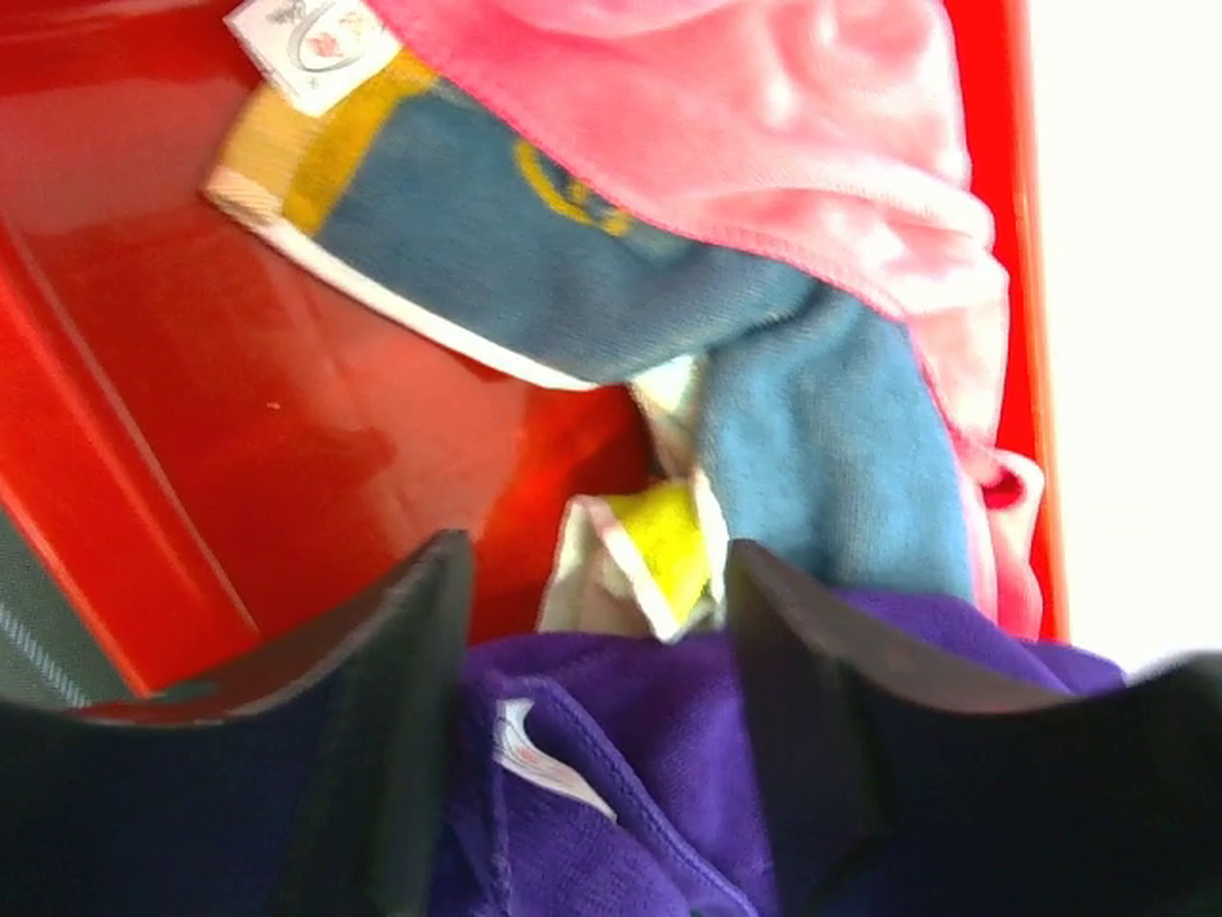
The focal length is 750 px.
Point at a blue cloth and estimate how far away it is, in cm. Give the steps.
Pixel: (825, 453)
Edge pixels: (364, 163), (963, 518)
Size in the image = √((963 - 364)² + (518 - 163)²) = 696 px
Actual size ≈ 19.8 cm
Distance from the camera = focal length · actual size / size in the image = 750 · 19.8 / 696 = 21.3 cm
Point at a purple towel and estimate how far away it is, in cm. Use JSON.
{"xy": [621, 810], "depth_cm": 15.2}
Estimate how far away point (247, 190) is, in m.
0.16
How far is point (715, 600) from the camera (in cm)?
20.5
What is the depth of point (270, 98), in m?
0.16
